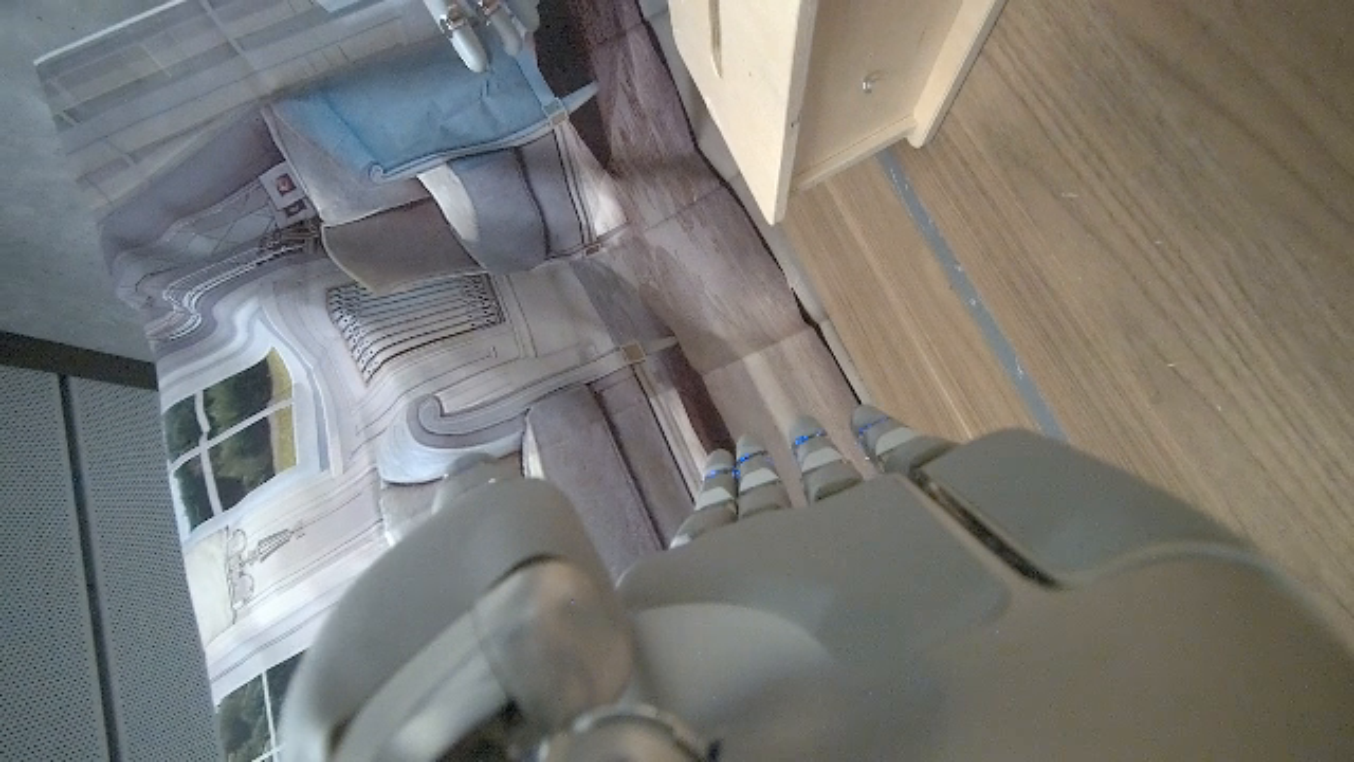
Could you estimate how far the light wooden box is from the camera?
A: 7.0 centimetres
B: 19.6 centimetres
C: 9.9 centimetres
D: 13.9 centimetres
B
